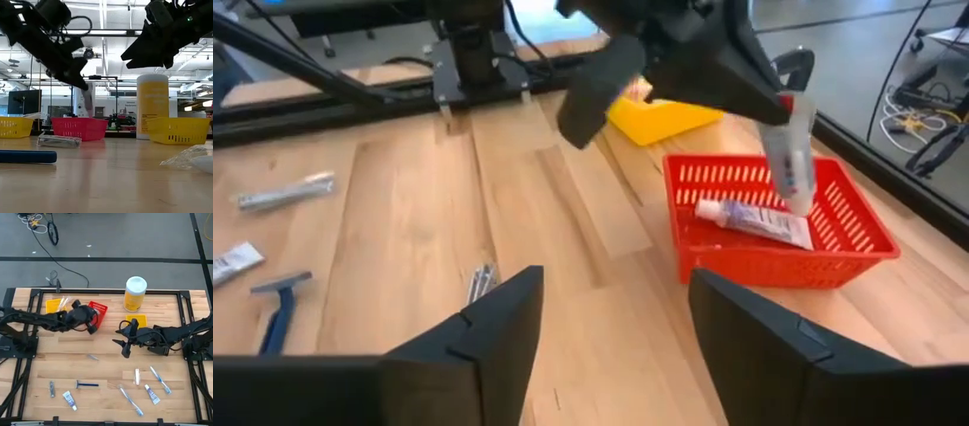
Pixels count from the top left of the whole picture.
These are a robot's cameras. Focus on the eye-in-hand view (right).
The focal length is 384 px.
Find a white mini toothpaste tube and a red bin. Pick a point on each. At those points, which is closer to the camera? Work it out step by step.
White mini toothpaste tube: pixel (790, 150), depth ≈ 23.0 cm
Red bin: pixel (768, 255), depth ≈ 26.6 cm
Compare the depths: 23.0 < 26.6
Closer: white mini toothpaste tube
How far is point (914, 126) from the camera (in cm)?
199.4
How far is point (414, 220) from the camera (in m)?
0.36
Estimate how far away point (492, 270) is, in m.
0.31
